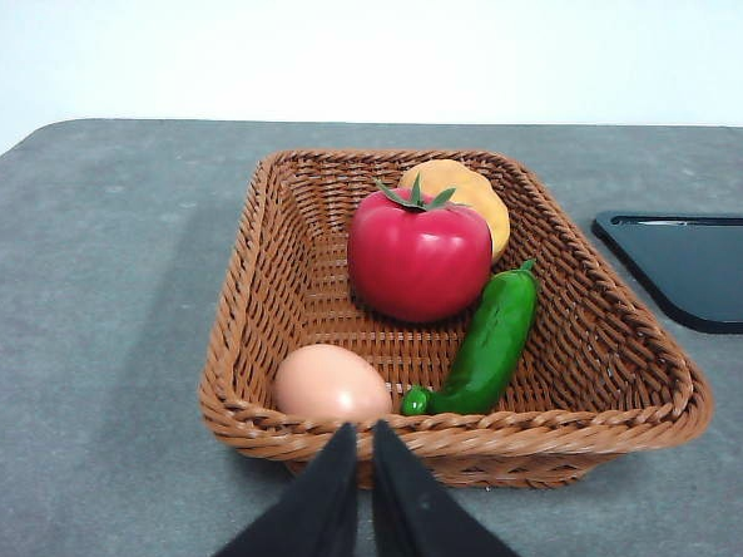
The brown wicker basket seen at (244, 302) lies to the gripper's left.
Your fingertips get to the orange-yellow fruit if you move the hand 65 mm to the right, 9 mm up and 256 mm forward.
Only counting the approach direction, the green cucumber is forward of the fingertip plane by 158 mm.
Seen from the wrist camera, the pale egg is offset from the fingertips by 15 mm to the left.
In the gripper's forward direction, the gap from the tips to the glossy red tomato measures 190 mm.
